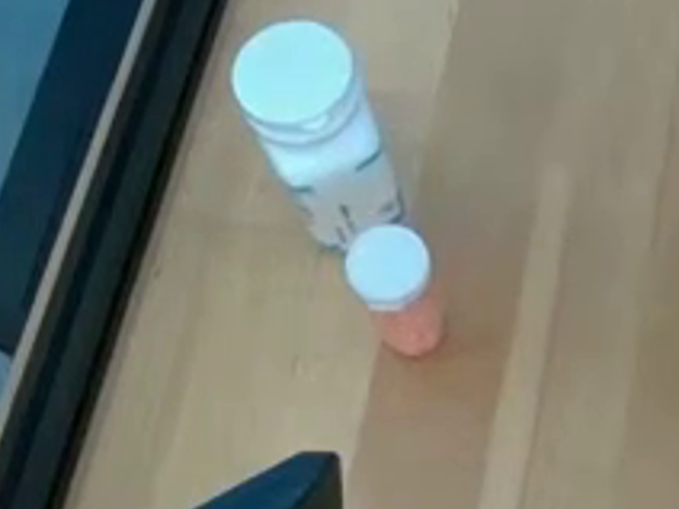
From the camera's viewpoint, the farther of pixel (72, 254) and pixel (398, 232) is pixel (72, 254).
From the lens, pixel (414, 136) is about 17 inches away.
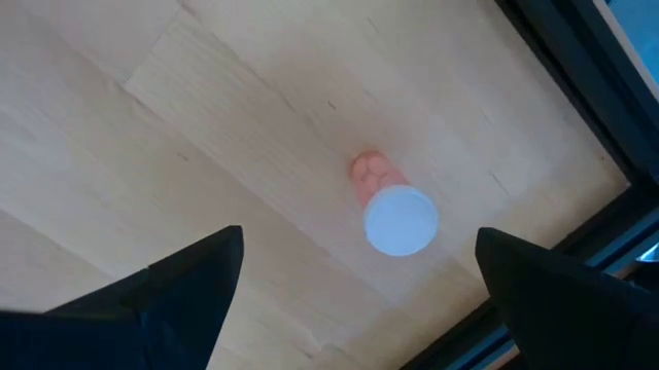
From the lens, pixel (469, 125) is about 7 inches away.
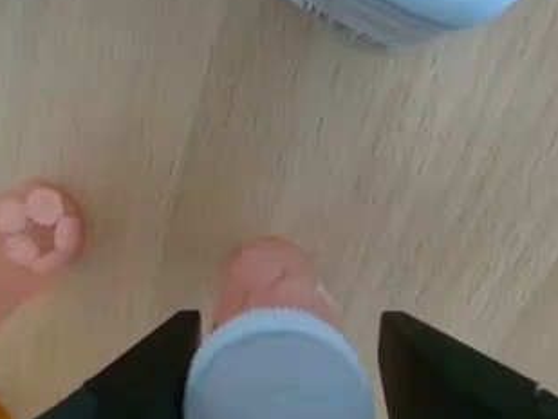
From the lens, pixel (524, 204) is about 5 inches away.
